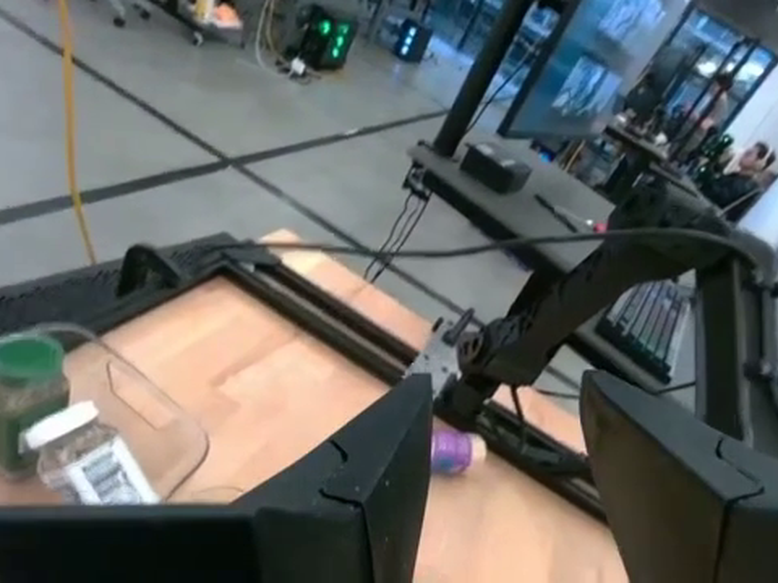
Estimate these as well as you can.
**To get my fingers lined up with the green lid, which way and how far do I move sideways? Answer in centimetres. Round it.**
left by 31

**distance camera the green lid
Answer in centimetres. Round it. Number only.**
36

